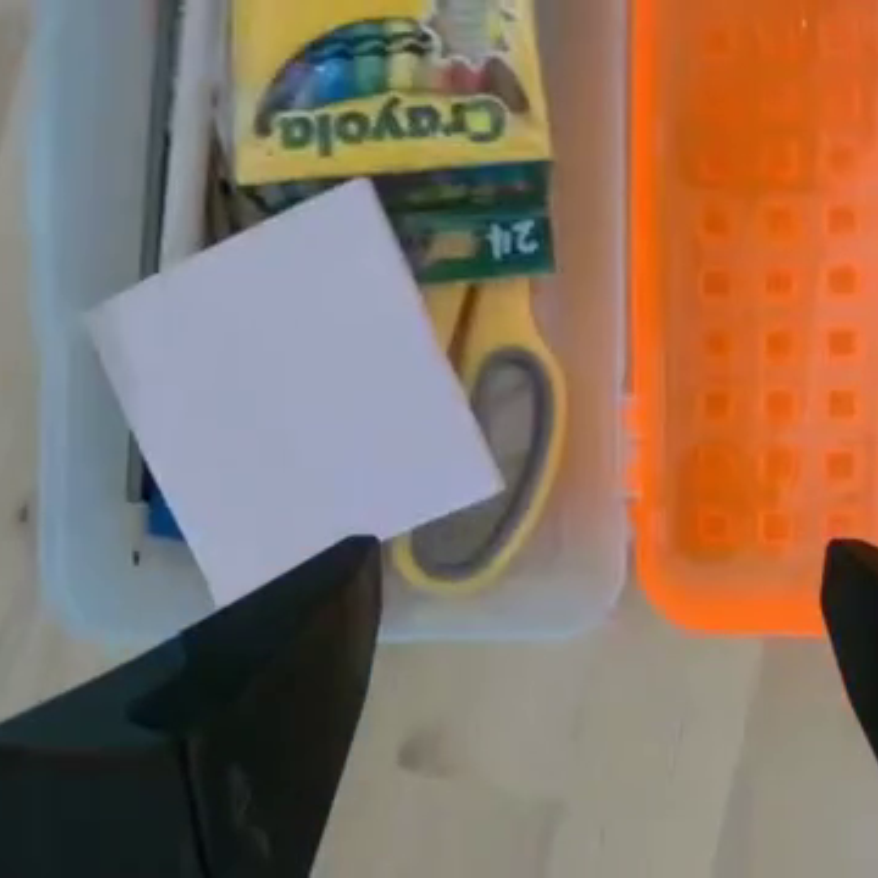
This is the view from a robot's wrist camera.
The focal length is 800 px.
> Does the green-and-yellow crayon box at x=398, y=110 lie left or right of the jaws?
left
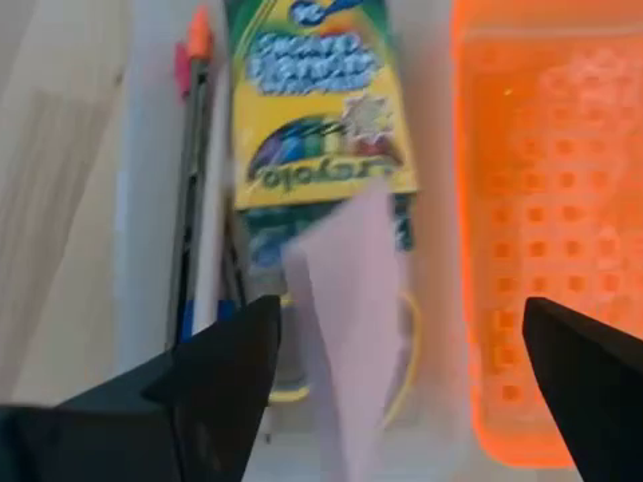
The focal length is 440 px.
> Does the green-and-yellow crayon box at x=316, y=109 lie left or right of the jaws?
left
